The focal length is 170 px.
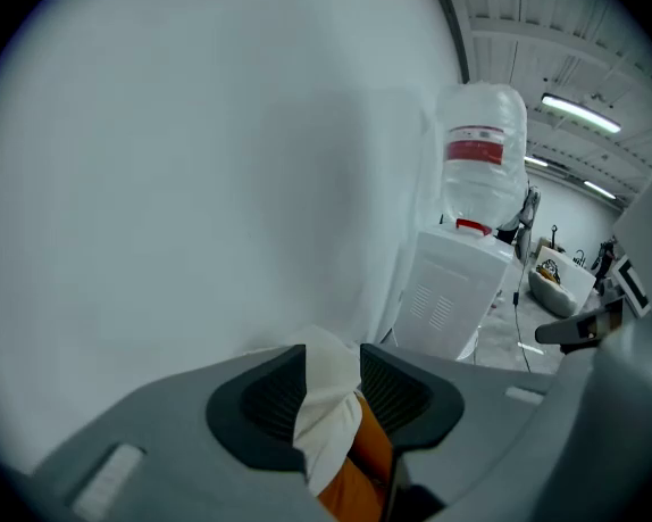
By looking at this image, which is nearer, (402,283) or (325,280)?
(325,280)

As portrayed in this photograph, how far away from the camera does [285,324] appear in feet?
0.848

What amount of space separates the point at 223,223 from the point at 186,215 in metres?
0.034

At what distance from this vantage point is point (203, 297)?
0.494 ft

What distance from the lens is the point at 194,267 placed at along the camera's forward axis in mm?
137

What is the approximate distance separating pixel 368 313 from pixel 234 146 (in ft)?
1.812

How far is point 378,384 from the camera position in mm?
77

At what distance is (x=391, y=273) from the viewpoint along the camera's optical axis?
1.978 ft

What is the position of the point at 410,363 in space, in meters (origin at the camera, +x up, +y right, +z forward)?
(-0.045, 0.037, 0.064)

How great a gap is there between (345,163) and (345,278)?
218mm

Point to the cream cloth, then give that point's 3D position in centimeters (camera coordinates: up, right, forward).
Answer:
(329, 398), at (-13.3, 0.3, 14.0)

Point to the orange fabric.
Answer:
(356, 489)

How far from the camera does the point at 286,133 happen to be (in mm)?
160

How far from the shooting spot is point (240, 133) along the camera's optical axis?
4.99 inches

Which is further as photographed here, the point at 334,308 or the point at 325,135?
the point at 334,308

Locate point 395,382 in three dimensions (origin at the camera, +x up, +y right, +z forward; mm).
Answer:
(-54, 31, 63)

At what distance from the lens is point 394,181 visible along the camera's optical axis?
0.392 metres

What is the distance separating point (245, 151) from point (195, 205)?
0.067 m

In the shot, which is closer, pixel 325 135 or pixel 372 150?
pixel 325 135
